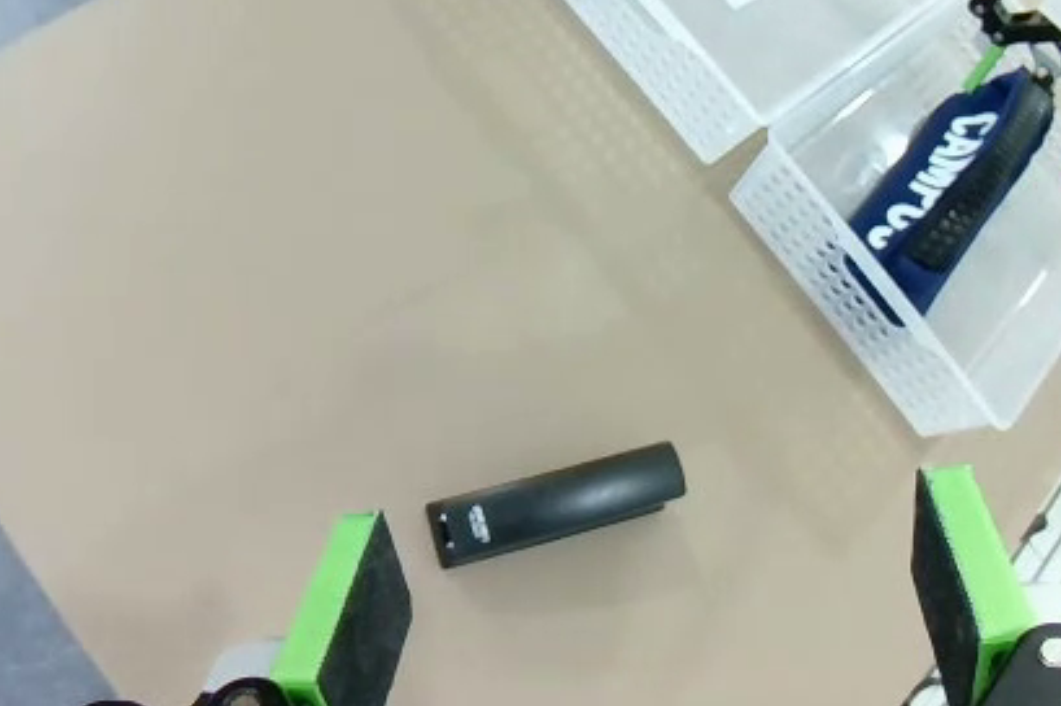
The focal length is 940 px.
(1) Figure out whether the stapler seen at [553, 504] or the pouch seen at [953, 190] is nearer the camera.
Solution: The stapler is nearer.
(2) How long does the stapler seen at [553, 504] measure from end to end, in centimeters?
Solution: It measures roughly 12.0 centimeters.
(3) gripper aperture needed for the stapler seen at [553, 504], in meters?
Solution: I'd estimate 0.031 meters.
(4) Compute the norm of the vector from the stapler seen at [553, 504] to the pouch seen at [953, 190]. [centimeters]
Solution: That's roughly 29.0 centimeters.
